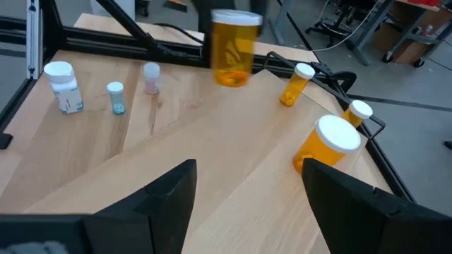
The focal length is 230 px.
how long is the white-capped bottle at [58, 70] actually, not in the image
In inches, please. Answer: 3.6 inches
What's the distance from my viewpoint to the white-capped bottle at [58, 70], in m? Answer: 0.364 metres
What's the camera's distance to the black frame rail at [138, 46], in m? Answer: 0.569 metres
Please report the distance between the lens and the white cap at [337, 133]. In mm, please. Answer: 223 millimetres
